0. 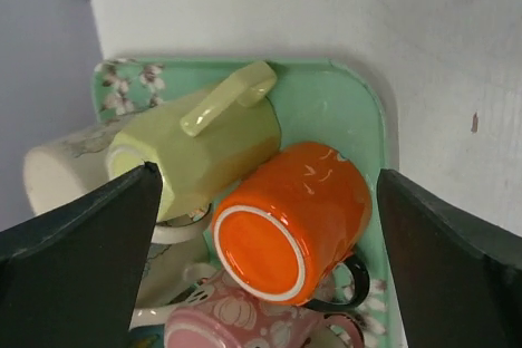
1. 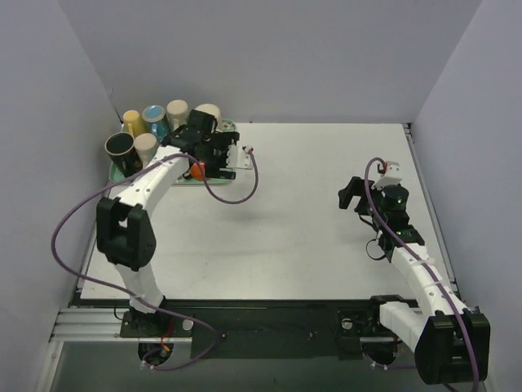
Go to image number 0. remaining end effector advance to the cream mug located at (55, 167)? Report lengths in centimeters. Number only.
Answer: 10.4
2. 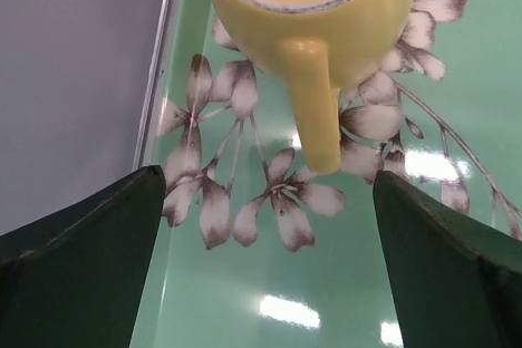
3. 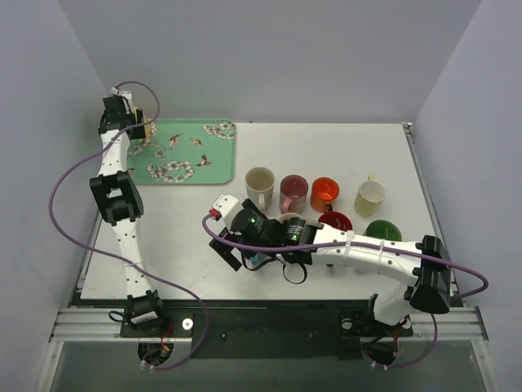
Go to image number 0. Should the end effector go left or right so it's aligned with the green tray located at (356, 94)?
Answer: right
